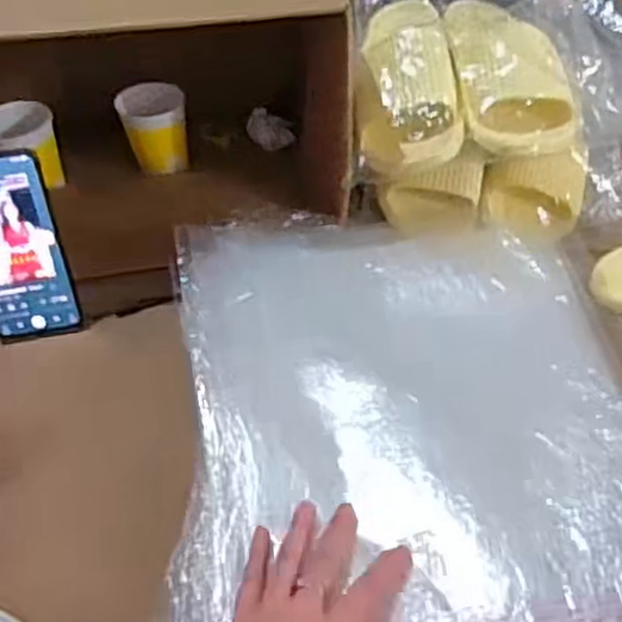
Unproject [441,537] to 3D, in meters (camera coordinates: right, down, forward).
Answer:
(0.088, 0.152, 0.498)

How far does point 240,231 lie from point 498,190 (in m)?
0.256

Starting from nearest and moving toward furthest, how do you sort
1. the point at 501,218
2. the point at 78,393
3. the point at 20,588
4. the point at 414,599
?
the point at 414,599
the point at 20,588
the point at 78,393
the point at 501,218

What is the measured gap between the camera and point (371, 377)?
59.3cm

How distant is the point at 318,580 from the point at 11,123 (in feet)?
1.849

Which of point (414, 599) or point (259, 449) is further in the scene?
point (259, 449)

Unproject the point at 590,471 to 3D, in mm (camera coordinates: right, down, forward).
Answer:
(196, 113, 515)

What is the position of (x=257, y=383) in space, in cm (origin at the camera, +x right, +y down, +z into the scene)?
(-4.0, 5.6, 58.2)

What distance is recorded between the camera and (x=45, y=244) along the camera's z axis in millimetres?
658

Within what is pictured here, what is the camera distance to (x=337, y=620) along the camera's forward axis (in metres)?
0.449

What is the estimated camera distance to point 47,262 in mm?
663

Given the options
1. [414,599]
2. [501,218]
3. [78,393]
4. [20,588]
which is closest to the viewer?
[414,599]

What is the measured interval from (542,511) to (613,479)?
56mm

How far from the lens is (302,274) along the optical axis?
65.5 centimetres

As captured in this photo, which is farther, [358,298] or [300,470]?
[358,298]

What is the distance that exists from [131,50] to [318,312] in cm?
38.9

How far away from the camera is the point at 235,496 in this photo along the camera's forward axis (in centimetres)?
52.0

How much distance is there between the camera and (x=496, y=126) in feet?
2.201

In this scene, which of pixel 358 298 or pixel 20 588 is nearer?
pixel 20 588

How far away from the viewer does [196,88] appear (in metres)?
0.849

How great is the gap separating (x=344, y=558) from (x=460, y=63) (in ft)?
1.465

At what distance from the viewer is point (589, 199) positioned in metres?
0.766

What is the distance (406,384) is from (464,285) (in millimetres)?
121
